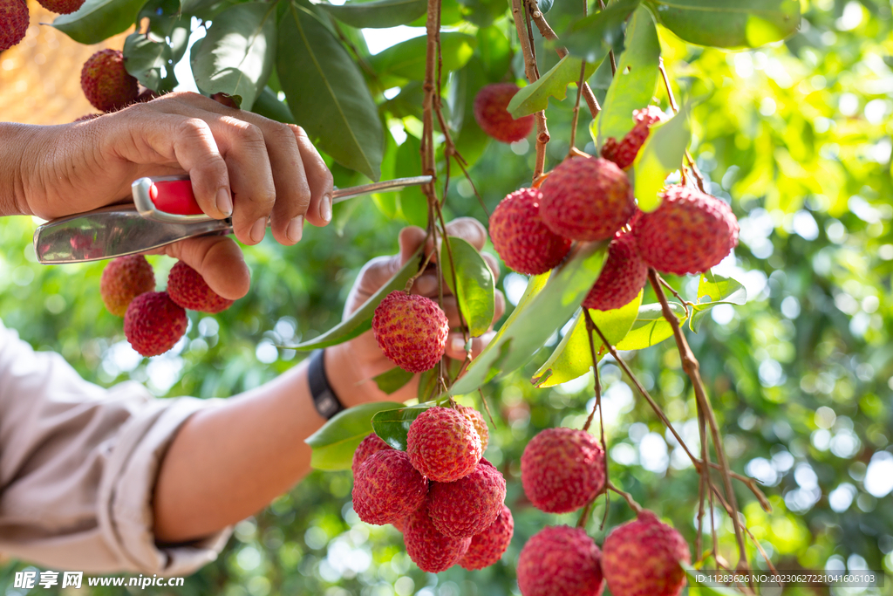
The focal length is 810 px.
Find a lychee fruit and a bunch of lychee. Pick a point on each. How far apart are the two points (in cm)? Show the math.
Lychee fruit: at (685, 232), depth ≈ 28.8 cm
Bunch of lychee: at (615, 220), depth ≈ 29.0 cm
Offset across the image ≈ 2.5 cm
Depth offset = 29.0 - 28.8 = 0.2 cm
Total distance = √(offset across the image² + depth offset²) = √(2.5² + 0.2²) = 2.5 cm
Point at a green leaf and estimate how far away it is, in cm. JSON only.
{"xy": [535, 318], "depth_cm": 29.0}
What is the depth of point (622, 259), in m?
0.309
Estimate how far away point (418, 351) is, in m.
0.399
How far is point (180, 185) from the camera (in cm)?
40.4
